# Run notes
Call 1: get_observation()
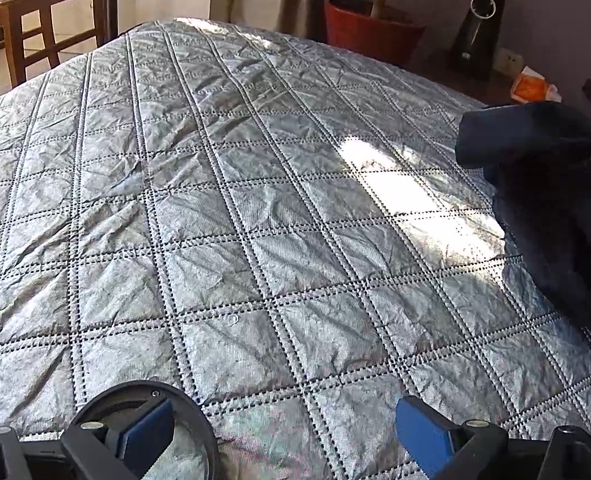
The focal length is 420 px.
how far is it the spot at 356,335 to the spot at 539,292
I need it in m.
About 0.144 m apart.

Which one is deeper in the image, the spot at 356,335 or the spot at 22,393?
The spot at 356,335 lies farther out.

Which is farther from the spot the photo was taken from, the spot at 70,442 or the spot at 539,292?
The spot at 539,292 is further away.

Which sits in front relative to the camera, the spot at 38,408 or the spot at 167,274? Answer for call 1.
It looks like the spot at 38,408 is nearer.

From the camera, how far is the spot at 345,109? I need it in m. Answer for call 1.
0.392 m or so.

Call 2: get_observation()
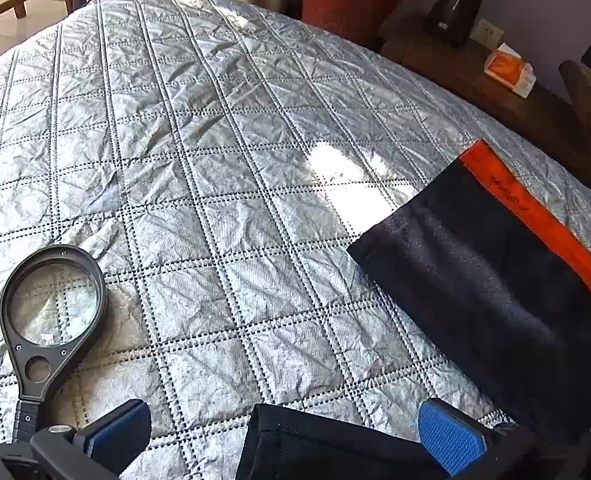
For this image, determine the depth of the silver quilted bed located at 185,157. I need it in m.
0.314 m, roughly.

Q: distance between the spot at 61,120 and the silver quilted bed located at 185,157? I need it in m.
I'd say 0.120 m.

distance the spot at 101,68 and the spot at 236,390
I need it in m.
roughly 0.338 m

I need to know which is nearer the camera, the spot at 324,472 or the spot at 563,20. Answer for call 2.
The spot at 324,472 sits closer.

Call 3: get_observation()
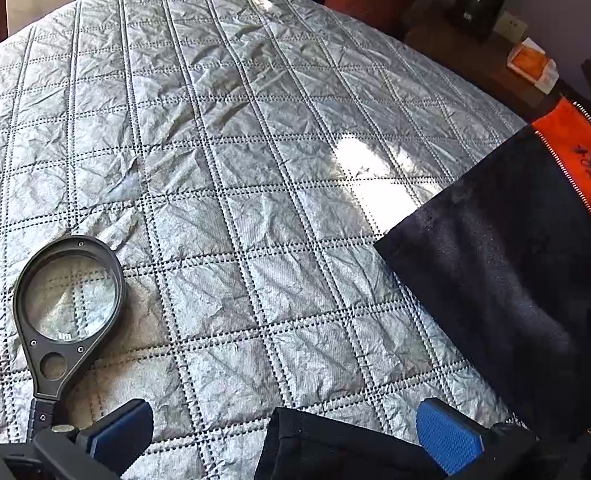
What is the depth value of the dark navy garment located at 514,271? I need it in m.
Maybe 0.278 m.

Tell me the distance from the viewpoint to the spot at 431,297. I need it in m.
Around 0.271 m.

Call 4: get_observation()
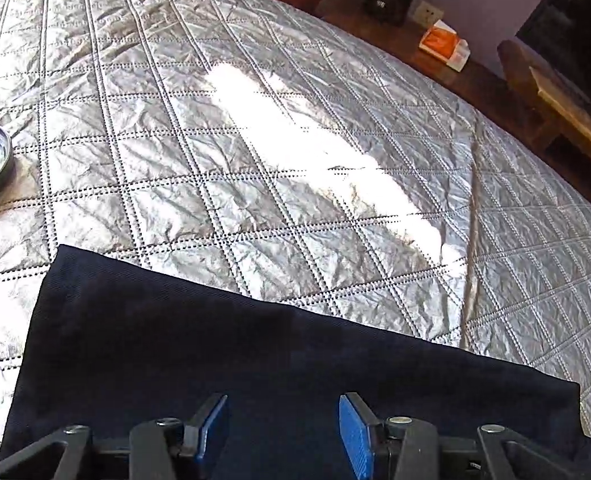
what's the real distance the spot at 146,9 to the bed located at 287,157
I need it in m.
approx 0.267 m

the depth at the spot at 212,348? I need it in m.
Its depth is about 0.198 m.

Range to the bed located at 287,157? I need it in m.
Around 0.324 m.

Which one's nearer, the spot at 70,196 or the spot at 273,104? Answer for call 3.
The spot at 70,196, I think.

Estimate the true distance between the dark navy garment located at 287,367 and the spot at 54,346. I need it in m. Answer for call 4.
Looks like 0.116 m.

